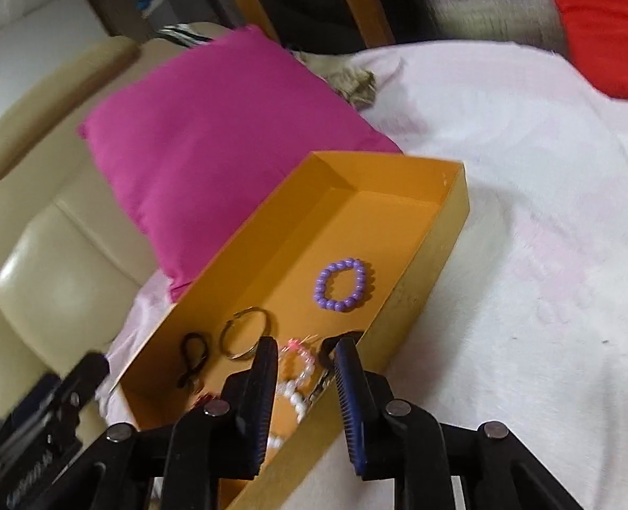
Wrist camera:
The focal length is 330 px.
Input: Pick the farther one: the cream leather sofa @ <33, 270> or the spot at pixel <69, 53>.
[A] the spot at pixel <69, 53> [B] the cream leather sofa @ <33, 270>
Output: A
Input: Now determine: the magenta cushion @ <213, 138> or the open orange box @ <429, 233>, which is farther from the camera?
[A] the magenta cushion [B] the open orange box
Output: A
Input: How much distance lies between the cream leather sofa @ <33, 270> and the open orange box @ <429, 233>, point to point?
[A] 57.8cm [B] 29.4cm
Output: A
Input: Distance of the spot at pixel <519, 208> from the lens?
[A] 42.1cm [B] 11.9cm [C] 18.1cm [D] 27.6cm
Output: D
Input: Depth to the spot at pixel <290, 155>, please.
[A] 40.2cm [B] 22.4cm
Output: A
